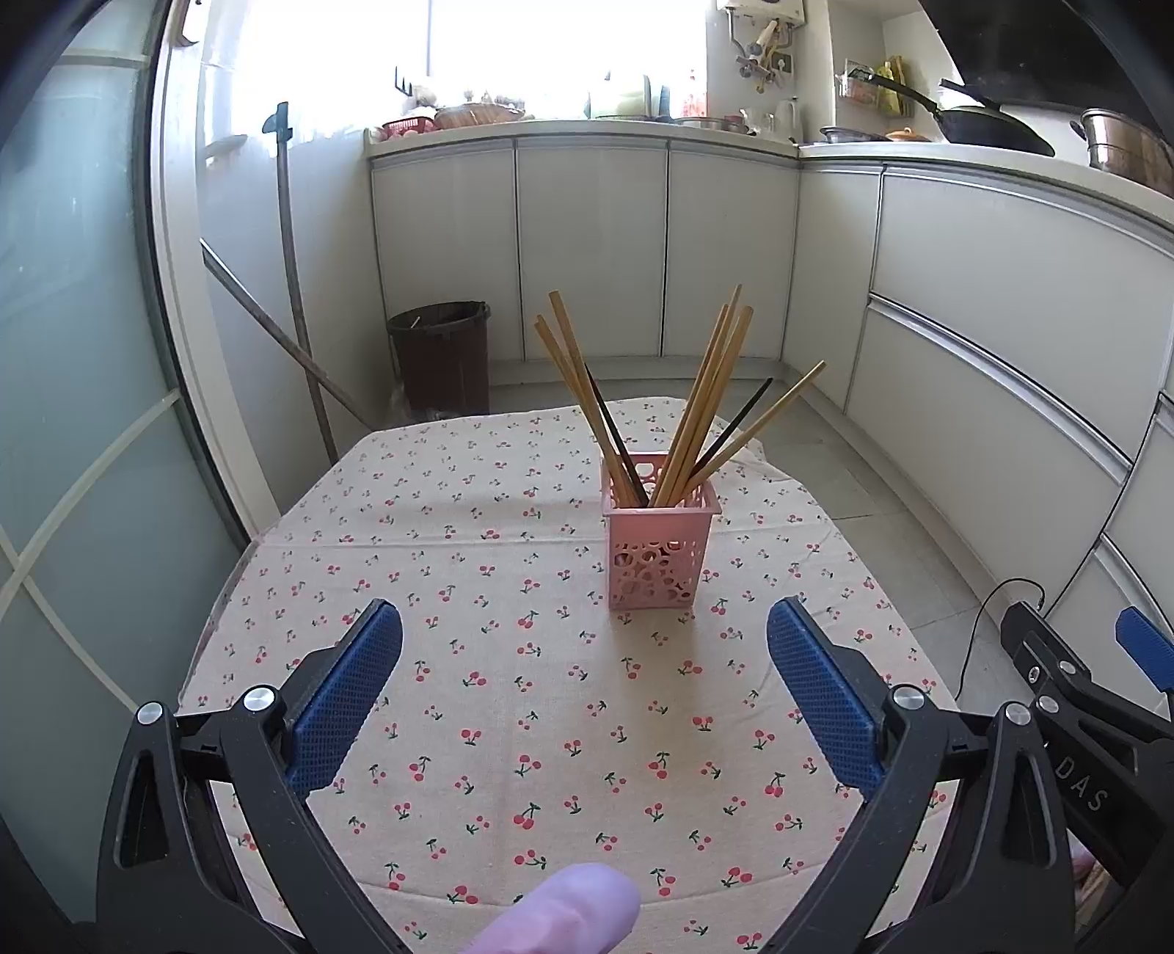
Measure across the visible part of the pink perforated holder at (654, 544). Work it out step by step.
Real span ~ 6.9 cm
Edge pixels: (607, 538), (708, 533)
Span in pixels = sqrt((708 - 607)**2 + (538 - 533)**2) = 101 px
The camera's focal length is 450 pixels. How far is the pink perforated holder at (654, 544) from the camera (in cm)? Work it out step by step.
Distance from the camera = focal length * real span / span in pixels = 450 * 6.9 / 101 = 30.7 cm
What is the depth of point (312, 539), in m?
0.409
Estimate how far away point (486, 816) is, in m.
0.208
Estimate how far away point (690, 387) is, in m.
1.322
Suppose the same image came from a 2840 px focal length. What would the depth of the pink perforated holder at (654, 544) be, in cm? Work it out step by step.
Distance from the camera = focal length * real span / span in pixels = 2840 * 6.9 / 101 = 194.0 cm
